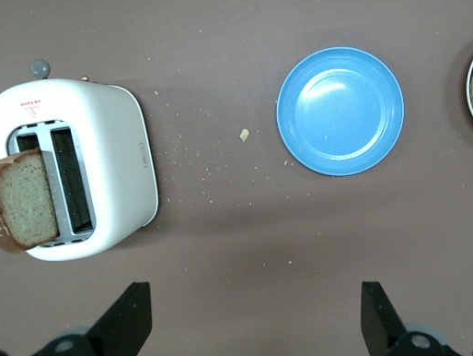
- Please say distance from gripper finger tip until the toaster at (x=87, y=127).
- approx. 351 millimeters
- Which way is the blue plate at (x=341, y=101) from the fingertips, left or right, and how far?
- right 108 millimeters
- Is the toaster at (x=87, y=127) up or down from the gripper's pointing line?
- up
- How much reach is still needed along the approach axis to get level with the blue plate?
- approx. 416 millimeters
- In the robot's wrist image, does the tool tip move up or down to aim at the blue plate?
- up
